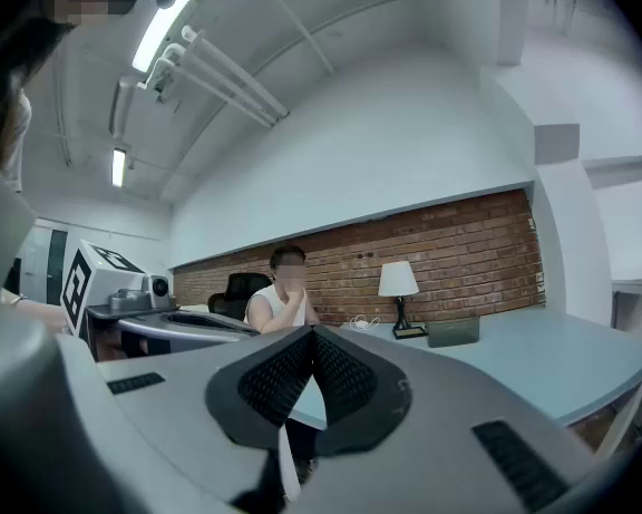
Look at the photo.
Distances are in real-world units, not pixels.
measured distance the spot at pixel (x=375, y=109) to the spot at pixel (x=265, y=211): 122.3 centimeters
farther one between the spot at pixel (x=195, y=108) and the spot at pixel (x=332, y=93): The spot at pixel (x=195, y=108)
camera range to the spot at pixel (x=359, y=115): 104.1 centimeters
